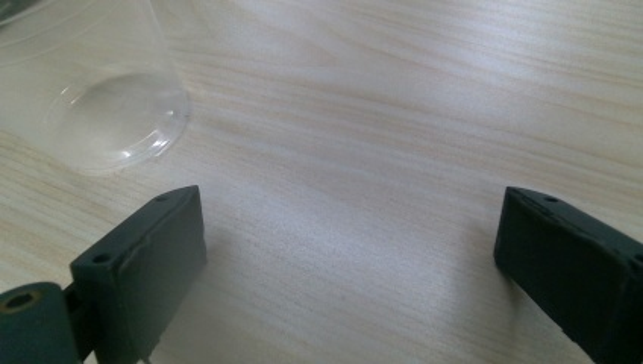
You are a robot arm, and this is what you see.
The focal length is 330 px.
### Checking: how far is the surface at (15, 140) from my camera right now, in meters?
The depth is 0.120 m.

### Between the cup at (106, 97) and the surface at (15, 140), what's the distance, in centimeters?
Roughly 3.4 cm in a straight line.

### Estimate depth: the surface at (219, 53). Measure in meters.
It's about 0.140 m away.

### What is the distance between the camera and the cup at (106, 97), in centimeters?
Roughly 12.9 cm.

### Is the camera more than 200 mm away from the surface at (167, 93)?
No.

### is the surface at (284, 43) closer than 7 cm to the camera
No.

